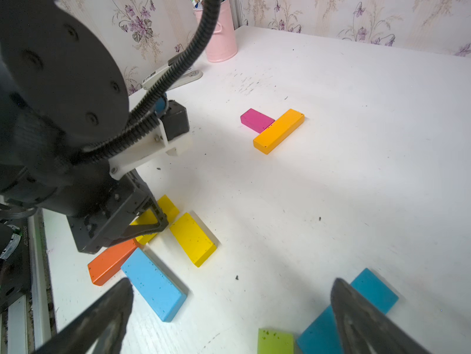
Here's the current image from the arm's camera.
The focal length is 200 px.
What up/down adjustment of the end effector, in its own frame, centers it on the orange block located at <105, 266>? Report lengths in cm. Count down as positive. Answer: 11.5
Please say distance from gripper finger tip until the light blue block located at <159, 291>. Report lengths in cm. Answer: 15.2
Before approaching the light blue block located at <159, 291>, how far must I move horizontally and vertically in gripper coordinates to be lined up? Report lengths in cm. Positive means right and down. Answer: -7.3, 11.0
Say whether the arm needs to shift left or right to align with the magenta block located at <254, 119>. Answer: right
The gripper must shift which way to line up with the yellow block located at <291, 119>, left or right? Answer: right
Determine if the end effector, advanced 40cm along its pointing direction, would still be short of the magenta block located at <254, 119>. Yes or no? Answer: No.
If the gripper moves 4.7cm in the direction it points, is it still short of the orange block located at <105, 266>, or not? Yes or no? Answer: Yes.
